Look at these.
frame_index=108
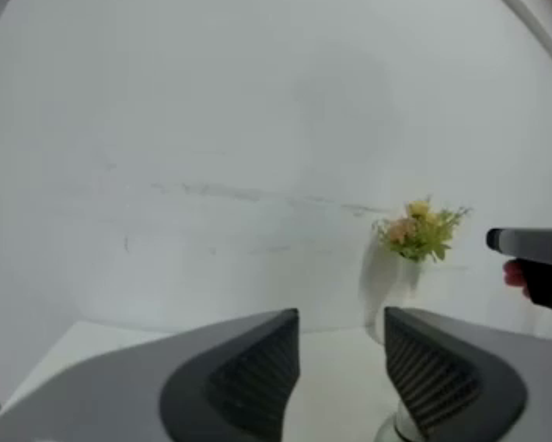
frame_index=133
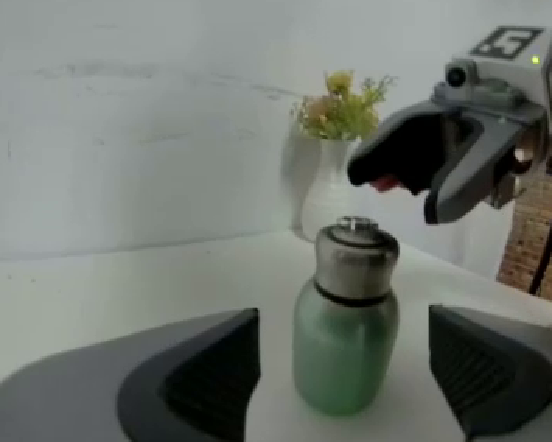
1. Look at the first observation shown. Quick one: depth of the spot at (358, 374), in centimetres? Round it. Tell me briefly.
The depth is 36 cm.
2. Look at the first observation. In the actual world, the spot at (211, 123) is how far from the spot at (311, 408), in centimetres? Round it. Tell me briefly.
approx 50 cm
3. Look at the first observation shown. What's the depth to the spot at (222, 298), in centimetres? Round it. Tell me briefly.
Somewhere near 47 cm.
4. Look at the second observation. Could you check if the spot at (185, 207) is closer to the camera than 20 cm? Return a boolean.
false
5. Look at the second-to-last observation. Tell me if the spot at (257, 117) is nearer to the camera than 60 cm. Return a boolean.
true
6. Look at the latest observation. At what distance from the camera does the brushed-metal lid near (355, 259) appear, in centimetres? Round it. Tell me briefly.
Around 11 cm.
